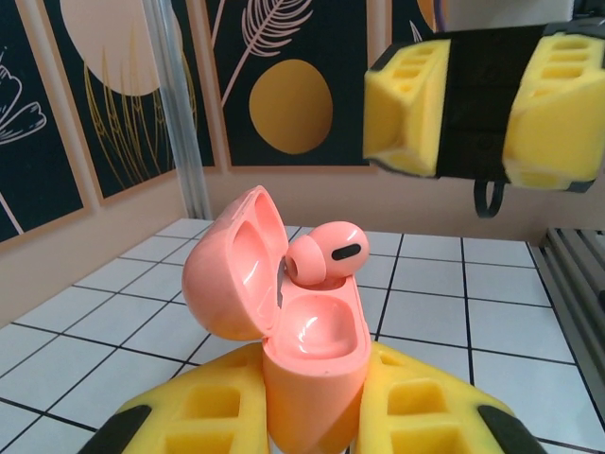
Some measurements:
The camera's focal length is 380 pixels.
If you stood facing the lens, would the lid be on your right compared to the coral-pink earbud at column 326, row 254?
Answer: yes
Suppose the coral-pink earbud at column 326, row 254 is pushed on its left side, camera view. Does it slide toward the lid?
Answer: no
